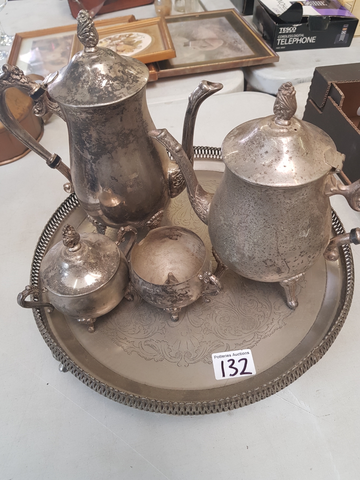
What's the distance from my viewpoint to the silver galleried tray at x=201, y=329? Estimated at 50.2 cm.
What's the distance from my viewpoint to the scrolled foot at x=292, y=289? Estimated at 49.1 cm.
What's the distance from my viewpoint to the teapot lid at x=280, y=148? Estimated at 37.7 cm.
What's the distance from my viewpoint to the spot at x=121, y=89? Estimated at 42.7 cm.
